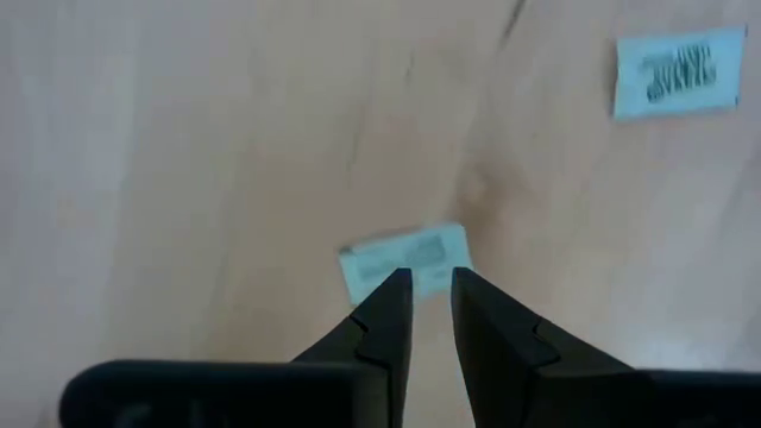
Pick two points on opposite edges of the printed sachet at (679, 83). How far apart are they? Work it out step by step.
Actual size ≈ 3.6 cm
Endpoints: (675, 35), (683, 113)
Size in the image = √((683 − 675)² + (113 − 35)²) = 78 px
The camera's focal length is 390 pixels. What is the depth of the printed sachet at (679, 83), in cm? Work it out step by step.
Depth = focal length × actual size / size in the image = 390 × 3.6 / 78 = 18.0 cm
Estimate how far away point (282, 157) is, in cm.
16.3
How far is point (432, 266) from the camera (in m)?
0.181
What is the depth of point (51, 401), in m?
0.173
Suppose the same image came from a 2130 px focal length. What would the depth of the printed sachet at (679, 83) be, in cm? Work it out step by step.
Depth = focal length × actual size / size in the image = 2130 × 3.6 / 78 = 98.3 cm
